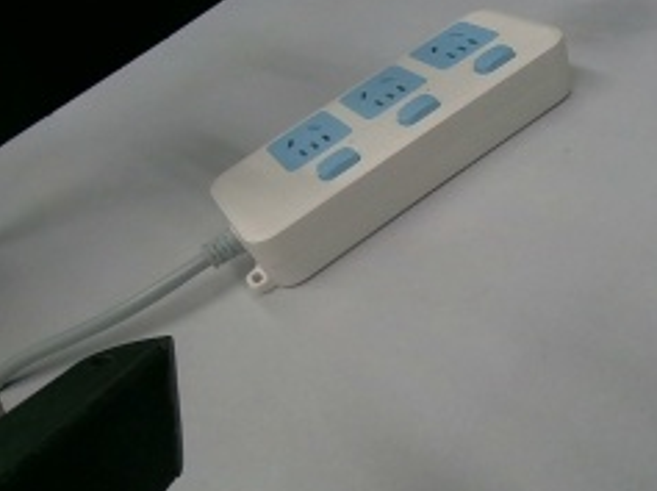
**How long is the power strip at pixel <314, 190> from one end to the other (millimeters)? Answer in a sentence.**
In real life, the power strip at pixel <314, 190> is about 161 millimeters long.

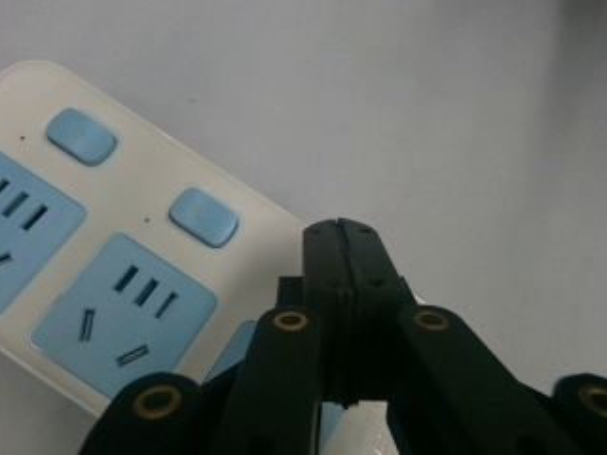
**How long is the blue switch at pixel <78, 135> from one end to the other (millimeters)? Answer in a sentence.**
In real life, the blue switch at pixel <78, 135> is about 19 millimeters long.

